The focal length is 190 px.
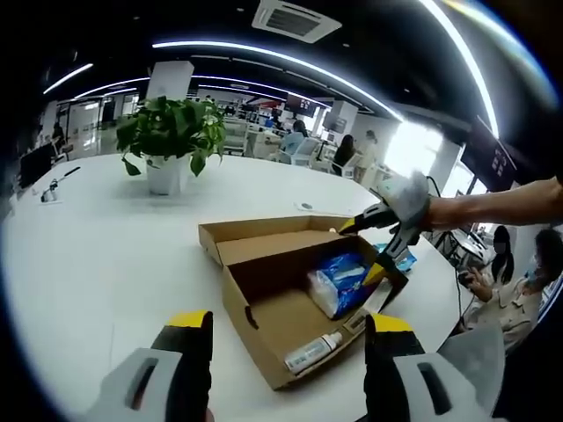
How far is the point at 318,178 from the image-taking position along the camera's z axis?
1.035 meters

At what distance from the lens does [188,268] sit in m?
0.292

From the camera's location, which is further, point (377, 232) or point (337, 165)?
point (337, 165)

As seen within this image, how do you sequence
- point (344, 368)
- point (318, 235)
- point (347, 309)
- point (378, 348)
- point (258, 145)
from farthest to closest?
1. point (258, 145)
2. point (318, 235)
3. point (347, 309)
4. point (344, 368)
5. point (378, 348)

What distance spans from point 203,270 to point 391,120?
6.067m

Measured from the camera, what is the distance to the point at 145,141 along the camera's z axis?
30.0cm

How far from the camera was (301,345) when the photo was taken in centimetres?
23.4

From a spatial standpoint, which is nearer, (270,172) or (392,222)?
(392,222)

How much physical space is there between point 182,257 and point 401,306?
490 millimetres

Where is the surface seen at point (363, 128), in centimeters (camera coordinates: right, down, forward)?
(239.3, -325.8, 505.5)

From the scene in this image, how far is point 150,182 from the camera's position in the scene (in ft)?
1.390

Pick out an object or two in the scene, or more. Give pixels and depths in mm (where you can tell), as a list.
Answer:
- white table (106,255)
- potted plant (171,141): 341 mm
- shoe box (264,316): 262 mm
- bare forearm (501,207)

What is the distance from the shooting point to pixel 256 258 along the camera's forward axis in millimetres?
244

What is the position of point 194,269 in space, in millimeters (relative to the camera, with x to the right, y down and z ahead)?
(-171, 73, 297)

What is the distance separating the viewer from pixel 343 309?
289mm

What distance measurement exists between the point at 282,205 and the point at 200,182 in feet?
1.010

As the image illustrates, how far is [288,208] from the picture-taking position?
23.57 inches

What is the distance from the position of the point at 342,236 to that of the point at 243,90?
678.6 centimetres
